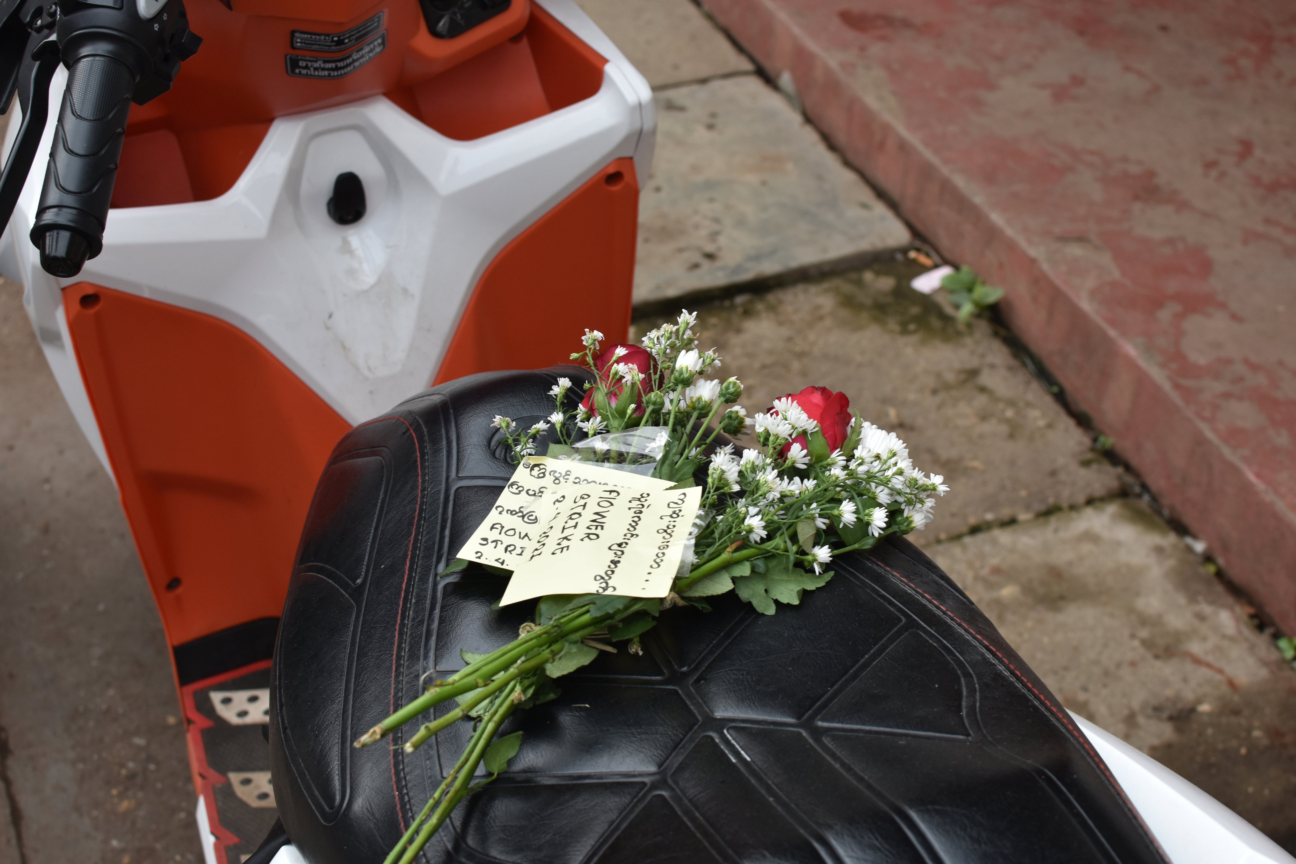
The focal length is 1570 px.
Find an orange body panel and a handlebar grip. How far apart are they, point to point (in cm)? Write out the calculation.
Orange body panel: at (201, 453), depth ≈ 112.9 cm
Handlebar grip: at (83, 163), depth ≈ 76.3 cm
Gap across the image ≈ 15.3 cm
Depth gap = 112.9 − 76.3 = 36.6 cm
Total distance = √(gap across the image² + depth gap²) = √(15.3² + 36.6²) = 39.7 cm
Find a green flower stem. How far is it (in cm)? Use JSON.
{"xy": [477, 676], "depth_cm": 70.8}
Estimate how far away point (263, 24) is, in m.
1.00
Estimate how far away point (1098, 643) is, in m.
1.46
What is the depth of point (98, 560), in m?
1.56
